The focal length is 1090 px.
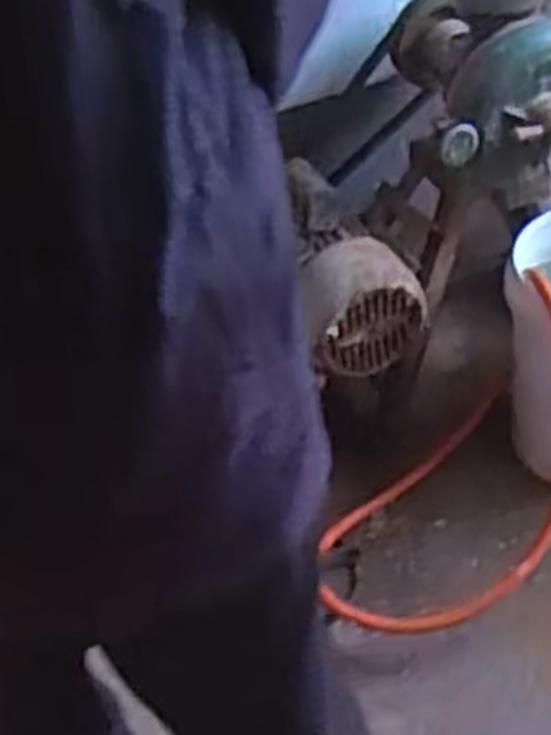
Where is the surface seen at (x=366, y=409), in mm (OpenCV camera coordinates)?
(142, 65, 1700)

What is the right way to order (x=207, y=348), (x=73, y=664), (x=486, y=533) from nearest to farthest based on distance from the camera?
(x=207, y=348) < (x=73, y=664) < (x=486, y=533)

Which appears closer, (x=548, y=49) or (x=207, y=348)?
(x=207, y=348)

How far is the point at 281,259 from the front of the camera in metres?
0.688

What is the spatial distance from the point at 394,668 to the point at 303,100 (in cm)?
88.9

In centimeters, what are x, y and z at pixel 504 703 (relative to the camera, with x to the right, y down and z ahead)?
(30.4, 44.5, 142.8)

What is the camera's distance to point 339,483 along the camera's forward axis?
1.686 meters

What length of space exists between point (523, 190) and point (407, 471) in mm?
462

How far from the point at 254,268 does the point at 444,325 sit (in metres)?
1.440

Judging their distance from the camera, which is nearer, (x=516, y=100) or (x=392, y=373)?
(x=516, y=100)

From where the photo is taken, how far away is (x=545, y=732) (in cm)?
139.1

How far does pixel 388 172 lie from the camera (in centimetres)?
179.3

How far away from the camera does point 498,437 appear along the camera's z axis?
1706mm

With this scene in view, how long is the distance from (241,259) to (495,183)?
99.6 centimetres

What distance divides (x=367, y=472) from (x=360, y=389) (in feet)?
0.429

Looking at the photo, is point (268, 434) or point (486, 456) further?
point (486, 456)

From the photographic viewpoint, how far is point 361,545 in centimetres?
165.7

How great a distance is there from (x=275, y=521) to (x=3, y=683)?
0.462 meters

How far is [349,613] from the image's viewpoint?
4.988ft

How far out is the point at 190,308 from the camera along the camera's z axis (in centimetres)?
61.1

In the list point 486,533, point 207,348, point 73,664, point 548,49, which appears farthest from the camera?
point 486,533

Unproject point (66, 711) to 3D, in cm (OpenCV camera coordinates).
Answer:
(-20.8, 34.2, 107.7)

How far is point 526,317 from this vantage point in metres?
1.609
